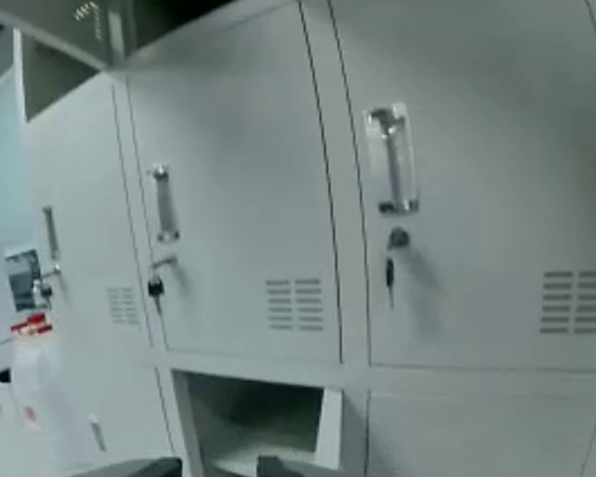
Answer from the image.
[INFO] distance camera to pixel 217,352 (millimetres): 432
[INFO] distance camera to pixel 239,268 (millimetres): 410
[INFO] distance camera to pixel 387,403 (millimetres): 366
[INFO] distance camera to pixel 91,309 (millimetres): 514
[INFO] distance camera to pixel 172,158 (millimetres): 428
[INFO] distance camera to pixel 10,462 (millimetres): 756
